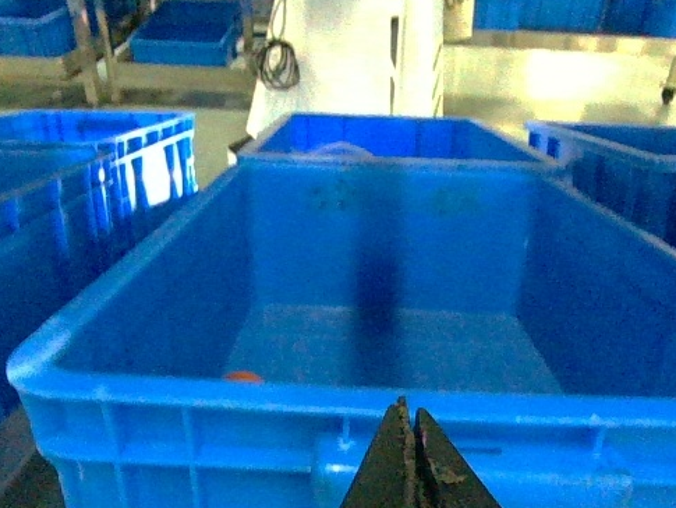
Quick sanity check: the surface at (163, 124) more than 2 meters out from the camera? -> No.
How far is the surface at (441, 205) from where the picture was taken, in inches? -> I'd say 23.0 inches.
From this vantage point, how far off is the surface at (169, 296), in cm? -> 33.2 centimeters from the camera.
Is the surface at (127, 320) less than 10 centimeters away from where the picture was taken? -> No.
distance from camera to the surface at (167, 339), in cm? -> It's about 33.0 centimeters away.
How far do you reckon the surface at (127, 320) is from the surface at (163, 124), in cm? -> They're about 65.2 centimeters apart.
